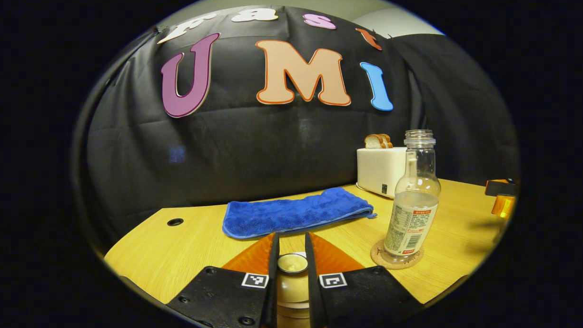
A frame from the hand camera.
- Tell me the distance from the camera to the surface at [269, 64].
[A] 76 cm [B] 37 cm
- B
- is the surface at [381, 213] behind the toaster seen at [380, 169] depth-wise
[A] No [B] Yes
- A
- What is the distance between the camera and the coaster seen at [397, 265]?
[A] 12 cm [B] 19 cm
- A
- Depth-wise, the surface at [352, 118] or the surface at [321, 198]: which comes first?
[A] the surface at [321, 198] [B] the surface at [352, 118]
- A
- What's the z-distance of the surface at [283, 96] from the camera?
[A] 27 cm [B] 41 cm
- B
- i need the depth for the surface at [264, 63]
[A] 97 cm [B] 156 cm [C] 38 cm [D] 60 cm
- C
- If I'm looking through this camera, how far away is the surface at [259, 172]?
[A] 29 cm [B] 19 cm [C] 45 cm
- C
